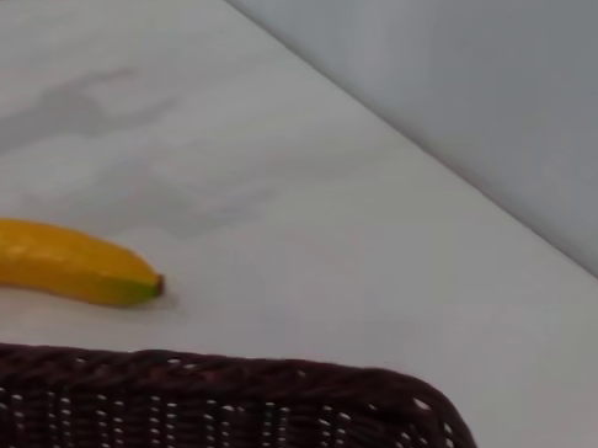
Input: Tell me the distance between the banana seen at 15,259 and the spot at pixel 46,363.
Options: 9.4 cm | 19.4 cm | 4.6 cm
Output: 19.4 cm
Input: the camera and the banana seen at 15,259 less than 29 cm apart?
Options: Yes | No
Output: No
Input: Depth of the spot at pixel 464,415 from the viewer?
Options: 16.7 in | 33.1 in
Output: 16.7 in
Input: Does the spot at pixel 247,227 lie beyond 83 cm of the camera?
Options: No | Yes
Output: No
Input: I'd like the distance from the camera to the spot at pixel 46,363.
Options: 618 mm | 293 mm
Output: 293 mm
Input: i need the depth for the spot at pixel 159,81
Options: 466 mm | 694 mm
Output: 694 mm
